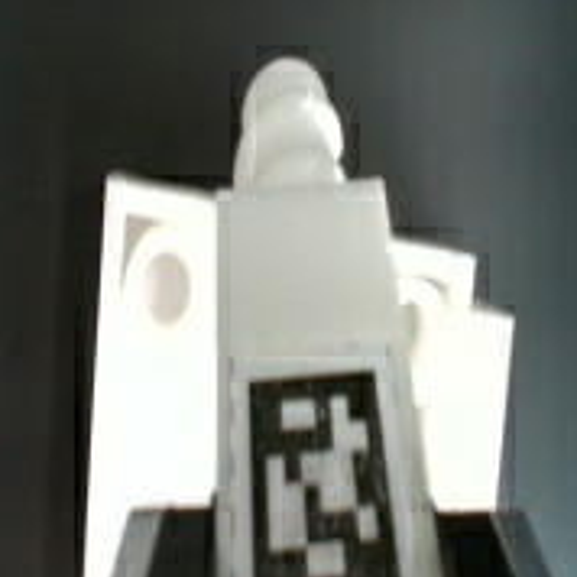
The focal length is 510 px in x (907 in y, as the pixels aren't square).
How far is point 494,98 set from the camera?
0.850 ft

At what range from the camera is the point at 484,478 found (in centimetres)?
25.1

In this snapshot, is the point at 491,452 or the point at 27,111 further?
the point at 491,452

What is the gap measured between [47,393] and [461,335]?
0.19m

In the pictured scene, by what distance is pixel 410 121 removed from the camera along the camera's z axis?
0.25 metres

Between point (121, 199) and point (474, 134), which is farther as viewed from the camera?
point (474, 134)

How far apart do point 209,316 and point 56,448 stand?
0.253ft

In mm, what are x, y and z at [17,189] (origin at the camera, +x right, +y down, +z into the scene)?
(-117, -24, 222)

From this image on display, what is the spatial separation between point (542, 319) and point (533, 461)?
0.149 ft

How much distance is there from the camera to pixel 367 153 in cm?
24.8

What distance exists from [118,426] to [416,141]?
0.16 metres

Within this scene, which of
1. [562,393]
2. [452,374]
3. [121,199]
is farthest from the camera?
[562,393]

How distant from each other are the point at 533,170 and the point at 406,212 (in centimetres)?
7.1

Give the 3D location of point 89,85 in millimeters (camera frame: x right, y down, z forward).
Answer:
(-87, -50, 224)

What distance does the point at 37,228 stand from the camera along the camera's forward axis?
225 millimetres

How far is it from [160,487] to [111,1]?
0.13 m

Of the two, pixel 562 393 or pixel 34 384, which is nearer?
pixel 34 384

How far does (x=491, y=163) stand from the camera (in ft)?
0.86

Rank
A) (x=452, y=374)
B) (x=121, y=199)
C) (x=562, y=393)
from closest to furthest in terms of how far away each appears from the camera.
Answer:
(x=121, y=199), (x=452, y=374), (x=562, y=393)

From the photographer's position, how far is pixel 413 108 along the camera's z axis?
25.1 centimetres

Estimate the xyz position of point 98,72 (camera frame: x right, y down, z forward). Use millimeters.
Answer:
(-83, -53, 224)

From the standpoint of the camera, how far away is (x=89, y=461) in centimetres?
23.9

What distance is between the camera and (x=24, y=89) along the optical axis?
220 mm
